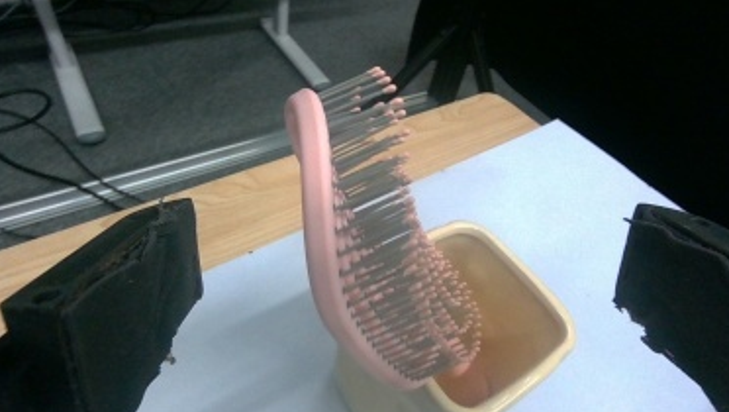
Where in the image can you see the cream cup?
[532, 358]

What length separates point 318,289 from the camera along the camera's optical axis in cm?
10.3

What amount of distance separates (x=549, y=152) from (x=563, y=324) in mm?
312

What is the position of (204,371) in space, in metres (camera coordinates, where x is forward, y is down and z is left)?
(0.256, 0.099, 0.096)

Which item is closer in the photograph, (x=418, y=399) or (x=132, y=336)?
(x=132, y=336)

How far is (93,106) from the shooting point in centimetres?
122.2

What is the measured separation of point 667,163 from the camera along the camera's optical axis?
1068mm

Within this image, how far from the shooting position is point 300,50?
1602mm

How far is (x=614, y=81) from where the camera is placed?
1.119 metres

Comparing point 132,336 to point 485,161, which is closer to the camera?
point 132,336

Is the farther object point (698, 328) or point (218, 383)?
point (218, 383)

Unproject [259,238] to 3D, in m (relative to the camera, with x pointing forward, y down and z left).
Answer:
(0.348, 0.026, 0.085)

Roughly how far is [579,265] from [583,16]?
105.0 cm

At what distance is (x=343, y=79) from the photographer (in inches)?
62.76

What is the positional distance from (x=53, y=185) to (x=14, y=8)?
79.3 cm

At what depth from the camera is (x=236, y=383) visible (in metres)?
0.255

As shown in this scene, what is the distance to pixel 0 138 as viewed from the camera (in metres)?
1.141

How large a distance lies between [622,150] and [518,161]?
918 mm
